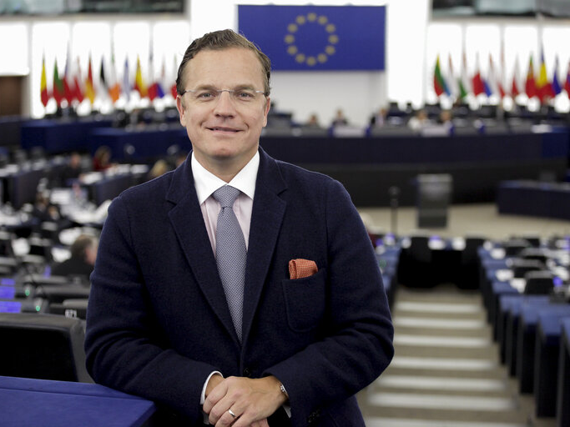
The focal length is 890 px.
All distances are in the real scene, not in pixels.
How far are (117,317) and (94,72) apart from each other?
3038 centimetres

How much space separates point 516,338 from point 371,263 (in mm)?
6228

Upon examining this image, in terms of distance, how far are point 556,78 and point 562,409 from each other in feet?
77.0

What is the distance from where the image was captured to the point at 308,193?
215 centimetres

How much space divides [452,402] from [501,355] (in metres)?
1.55

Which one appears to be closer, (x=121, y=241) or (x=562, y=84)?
(x=121, y=241)

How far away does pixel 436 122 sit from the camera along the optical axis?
75.7 feet

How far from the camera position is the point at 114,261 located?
2.07 meters

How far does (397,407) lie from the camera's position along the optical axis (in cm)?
743

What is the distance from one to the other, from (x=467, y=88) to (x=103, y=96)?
12.1 meters

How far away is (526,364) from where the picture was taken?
7198 millimetres

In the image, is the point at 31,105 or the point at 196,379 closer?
the point at 196,379

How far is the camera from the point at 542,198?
17826 mm

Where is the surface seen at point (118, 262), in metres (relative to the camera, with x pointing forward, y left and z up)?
(2.07, 0.39, -0.11)

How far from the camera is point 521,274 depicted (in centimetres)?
1001

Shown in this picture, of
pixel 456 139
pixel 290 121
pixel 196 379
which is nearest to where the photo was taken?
pixel 196 379

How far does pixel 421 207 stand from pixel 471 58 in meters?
15.6

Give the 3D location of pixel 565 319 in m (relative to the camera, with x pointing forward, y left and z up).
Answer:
(4.85, -1.54, -0.58)

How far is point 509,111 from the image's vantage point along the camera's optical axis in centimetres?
2676

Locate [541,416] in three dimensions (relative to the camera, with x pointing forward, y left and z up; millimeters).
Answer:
(6325, -1832, -1453)

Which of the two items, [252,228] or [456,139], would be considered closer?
[252,228]

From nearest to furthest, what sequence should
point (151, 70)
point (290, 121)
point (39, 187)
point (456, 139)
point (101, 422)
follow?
point (101, 422) → point (39, 187) → point (456, 139) → point (290, 121) → point (151, 70)

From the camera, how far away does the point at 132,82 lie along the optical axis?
29.2 meters
